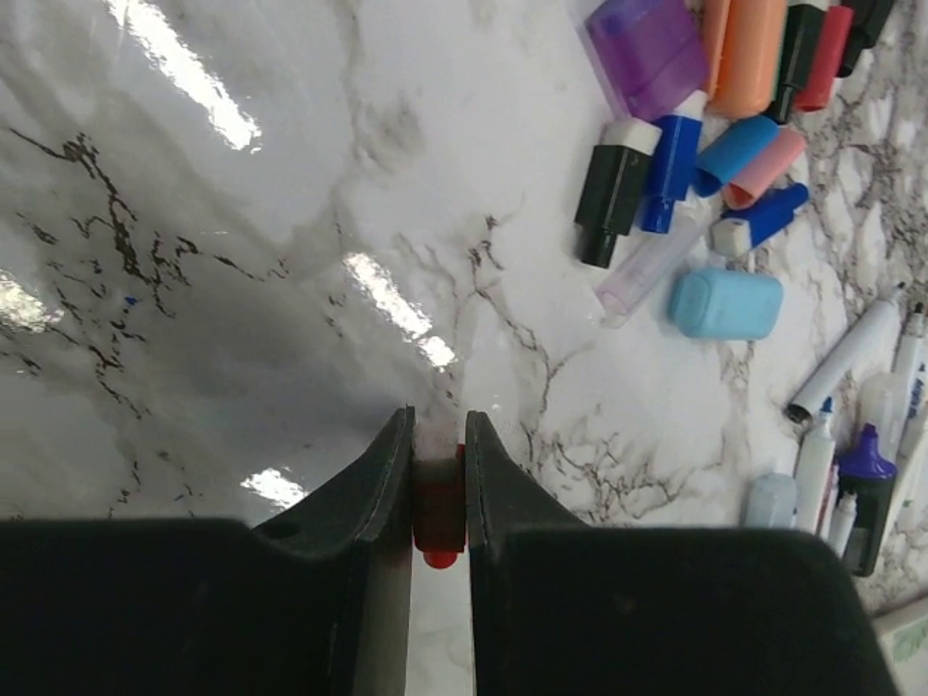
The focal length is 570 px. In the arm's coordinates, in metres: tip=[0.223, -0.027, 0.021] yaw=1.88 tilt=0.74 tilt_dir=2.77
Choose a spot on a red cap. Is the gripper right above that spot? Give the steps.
Red cap: pixel (814, 97)
Spot straight below the gripper: (422, 409)
Offset right in the picture: about 0.141 m
Offset up in the picture: about 0.085 m
Picture right, in the arm's axes = (cos(yaw), sin(yaw)) = (cos(1.88), sin(1.88)) = (-0.304, 0.953)
Picture up, in the arm's axes = (-sin(yaw), cos(yaw)) = (-0.953, -0.304)
Move = offset right * picture right + offset up * picture up = 0.141 * (-0.304, 0.953) + 0.085 * (-0.953, -0.304) = (-0.124, 0.109) m
Goal = tip + move = (0.223, -0.027) + (-0.124, 0.109) = (0.099, 0.082) m
Distance to move = sqrt((-0.124)^2 + 0.109^2) = 0.165 m
Lined up (within 0.02 m)? 0.165 >= 0.02, so no
